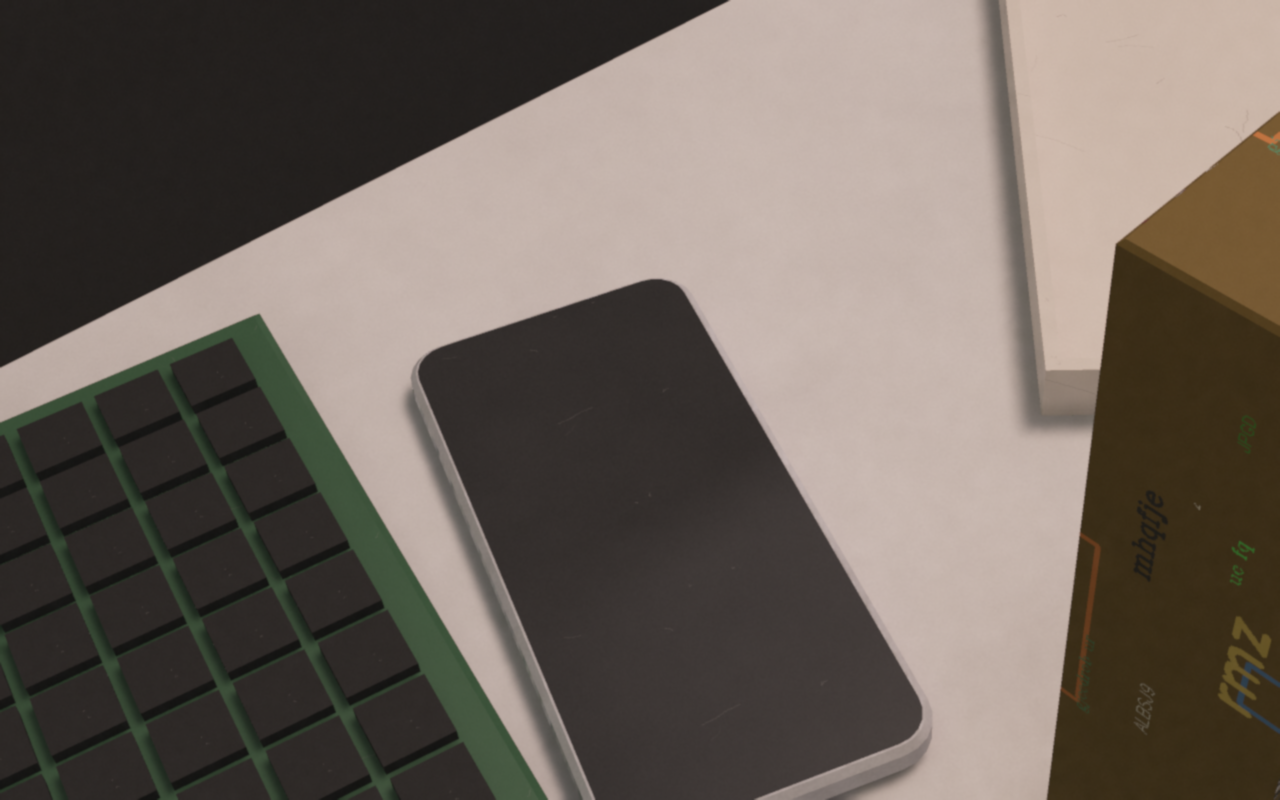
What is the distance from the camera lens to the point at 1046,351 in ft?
1.466

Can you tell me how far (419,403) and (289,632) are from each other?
0.249 ft

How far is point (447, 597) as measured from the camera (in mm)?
434

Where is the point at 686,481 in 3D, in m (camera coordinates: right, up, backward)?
(0.010, -0.018, -0.439)

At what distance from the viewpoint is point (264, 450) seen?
44.5 centimetres

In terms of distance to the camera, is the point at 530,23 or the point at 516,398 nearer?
the point at 516,398

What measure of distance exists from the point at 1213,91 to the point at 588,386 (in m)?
0.192

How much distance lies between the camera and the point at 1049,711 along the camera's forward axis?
1.314 ft

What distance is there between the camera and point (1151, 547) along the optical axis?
0.271 meters

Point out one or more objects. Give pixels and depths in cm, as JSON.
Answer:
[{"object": "phone", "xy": [664, 560], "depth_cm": 42.5}]

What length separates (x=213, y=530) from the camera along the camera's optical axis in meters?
0.431

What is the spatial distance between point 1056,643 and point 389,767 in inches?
5.54

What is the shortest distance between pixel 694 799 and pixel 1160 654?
0.127 metres

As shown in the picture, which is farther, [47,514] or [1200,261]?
[47,514]

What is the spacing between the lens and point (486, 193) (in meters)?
0.524

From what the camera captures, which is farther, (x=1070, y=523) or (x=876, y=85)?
(x=876, y=85)

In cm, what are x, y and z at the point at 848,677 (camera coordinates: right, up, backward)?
(4.3, -5.7, -40.0)

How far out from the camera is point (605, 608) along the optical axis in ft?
1.370
